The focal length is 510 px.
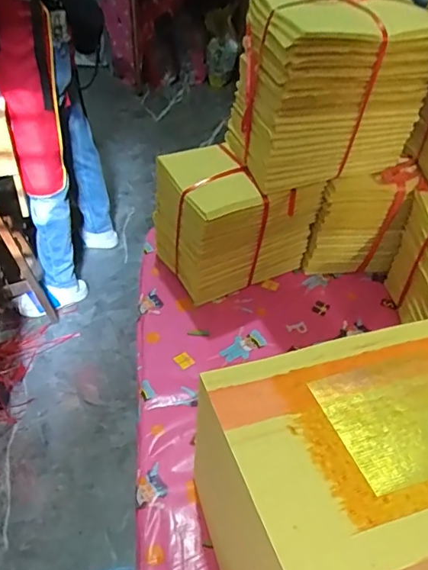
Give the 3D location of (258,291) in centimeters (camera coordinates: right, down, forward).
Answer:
(5.6, 0.9, 66.4)

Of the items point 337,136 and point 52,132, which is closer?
point 337,136

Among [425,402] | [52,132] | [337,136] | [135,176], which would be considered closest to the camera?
[425,402]

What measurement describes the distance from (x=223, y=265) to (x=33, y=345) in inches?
43.67

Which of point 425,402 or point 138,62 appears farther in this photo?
point 138,62

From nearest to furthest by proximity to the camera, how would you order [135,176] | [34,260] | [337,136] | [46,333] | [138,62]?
[337,136] < [46,333] < [34,260] < [135,176] < [138,62]

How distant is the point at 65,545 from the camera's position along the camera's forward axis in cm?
112.2

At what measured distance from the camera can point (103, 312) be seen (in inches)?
64.71

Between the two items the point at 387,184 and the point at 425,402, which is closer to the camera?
the point at 425,402

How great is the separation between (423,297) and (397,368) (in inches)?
9.40

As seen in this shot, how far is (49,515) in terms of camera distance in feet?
3.760

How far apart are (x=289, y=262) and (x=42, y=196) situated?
1.041m

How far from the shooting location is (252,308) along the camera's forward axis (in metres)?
0.644

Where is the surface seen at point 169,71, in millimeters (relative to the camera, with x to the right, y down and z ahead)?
(-231, -1083, 2713)

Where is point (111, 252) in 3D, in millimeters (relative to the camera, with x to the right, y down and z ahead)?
(-381, -116, 1879)

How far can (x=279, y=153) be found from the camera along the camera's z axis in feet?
1.792

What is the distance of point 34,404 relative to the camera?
4.526ft

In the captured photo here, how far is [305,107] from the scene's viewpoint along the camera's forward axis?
1.703 feet

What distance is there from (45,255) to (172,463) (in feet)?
3.967

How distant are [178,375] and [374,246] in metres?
0.301

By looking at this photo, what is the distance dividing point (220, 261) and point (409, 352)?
0.862 feet

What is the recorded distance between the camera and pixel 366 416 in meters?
0.341

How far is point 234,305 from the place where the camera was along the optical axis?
642mm
